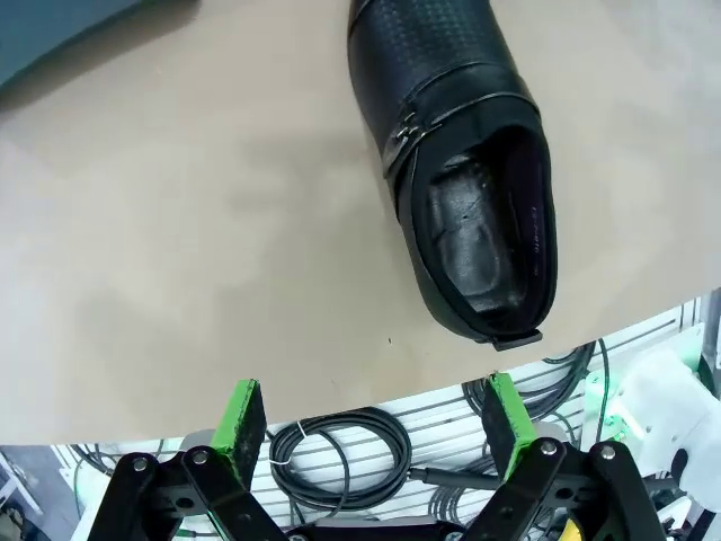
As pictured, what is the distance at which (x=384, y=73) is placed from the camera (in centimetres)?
19.7

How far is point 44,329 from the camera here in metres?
0.280

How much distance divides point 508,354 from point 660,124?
0.755ft

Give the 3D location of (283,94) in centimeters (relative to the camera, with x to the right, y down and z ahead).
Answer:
(-4.8, -11.4, 24.1)

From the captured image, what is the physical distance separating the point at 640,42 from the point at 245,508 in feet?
1.239

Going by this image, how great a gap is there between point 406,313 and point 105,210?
0.763ft

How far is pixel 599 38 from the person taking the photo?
0.233m

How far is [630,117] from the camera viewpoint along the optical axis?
0.250 metres

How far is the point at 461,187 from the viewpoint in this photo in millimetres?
206

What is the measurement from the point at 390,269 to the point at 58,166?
26.5 cm

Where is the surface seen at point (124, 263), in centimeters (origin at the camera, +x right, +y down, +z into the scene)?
(-17.3, -0.7, 26.7)

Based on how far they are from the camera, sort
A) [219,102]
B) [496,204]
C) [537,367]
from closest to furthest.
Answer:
[496,204] < [219,102] < [537,367]

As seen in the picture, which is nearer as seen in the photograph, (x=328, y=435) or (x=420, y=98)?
(x=420, y=98)

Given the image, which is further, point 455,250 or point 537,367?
point 537,367

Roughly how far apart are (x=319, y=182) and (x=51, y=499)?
7.912 ft

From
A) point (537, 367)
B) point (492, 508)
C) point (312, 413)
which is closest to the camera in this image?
point (492, 508)

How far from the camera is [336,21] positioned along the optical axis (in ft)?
0.752

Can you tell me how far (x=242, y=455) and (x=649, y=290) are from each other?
341 millimetres

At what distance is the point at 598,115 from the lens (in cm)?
25.0

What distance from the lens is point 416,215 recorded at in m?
0.186

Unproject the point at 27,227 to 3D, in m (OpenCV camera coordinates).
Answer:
(-0.272, -0.038, 0.255)

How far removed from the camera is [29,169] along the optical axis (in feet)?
0.793
